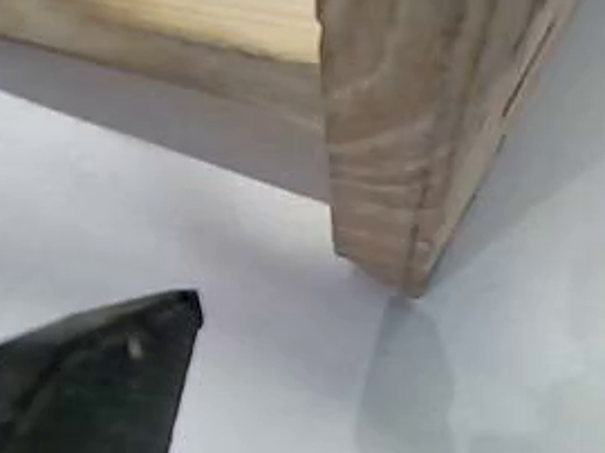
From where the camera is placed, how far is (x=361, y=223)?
15.4 centimetres

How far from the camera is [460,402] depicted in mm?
157

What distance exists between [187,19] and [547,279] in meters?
0.120

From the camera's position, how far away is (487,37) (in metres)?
0.099

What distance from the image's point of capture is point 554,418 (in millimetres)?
151

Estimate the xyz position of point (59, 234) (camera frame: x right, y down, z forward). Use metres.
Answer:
(-0.066, 0.003, 0.195)

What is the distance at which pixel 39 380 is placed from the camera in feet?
0.217

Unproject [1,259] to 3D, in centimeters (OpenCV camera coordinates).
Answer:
(-8.1, 0.9, 19.3)

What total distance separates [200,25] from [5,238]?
0.260ft

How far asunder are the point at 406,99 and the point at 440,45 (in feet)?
0.047

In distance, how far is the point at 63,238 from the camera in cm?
19.4

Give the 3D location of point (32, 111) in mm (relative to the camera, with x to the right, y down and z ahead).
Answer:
(-81, -34, 217)

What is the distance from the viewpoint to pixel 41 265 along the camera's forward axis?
0.624ft

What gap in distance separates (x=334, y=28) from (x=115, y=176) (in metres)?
0.112

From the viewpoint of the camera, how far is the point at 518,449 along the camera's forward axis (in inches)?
5.90

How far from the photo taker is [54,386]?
67 millimetres

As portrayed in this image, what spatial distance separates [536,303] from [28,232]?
0.456 feet
